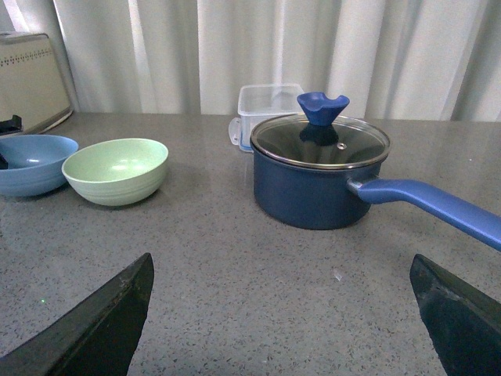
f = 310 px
### How much further along its pointing direction must the tool tip go to reach the level of the green bowl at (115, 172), in mm? Number only.
348

### Should the TCP slide left or right to align with the green bowl?
left

